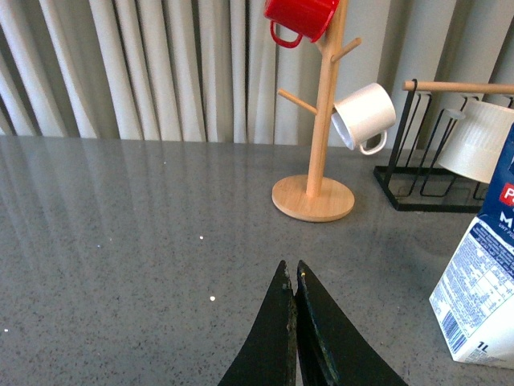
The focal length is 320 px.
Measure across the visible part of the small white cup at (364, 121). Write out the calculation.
Real size: about 8.7 cm
Edge pixels: (339, 135), (393, 107)
Apparent size = sqrt((393 - 339)^2 + (135 - 107)^2) = 61 px
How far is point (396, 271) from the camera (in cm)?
37.8
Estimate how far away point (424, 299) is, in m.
0.341
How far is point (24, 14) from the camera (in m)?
0.578
